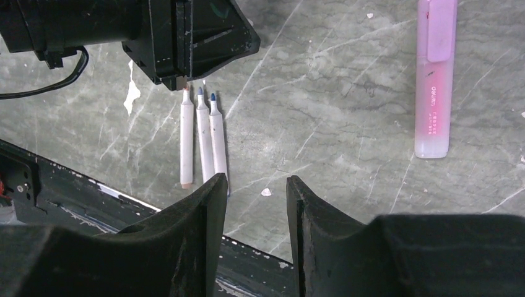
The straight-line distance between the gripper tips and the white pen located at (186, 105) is 148 mm.
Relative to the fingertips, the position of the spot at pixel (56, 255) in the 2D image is lower.
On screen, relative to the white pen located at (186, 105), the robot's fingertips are lower.
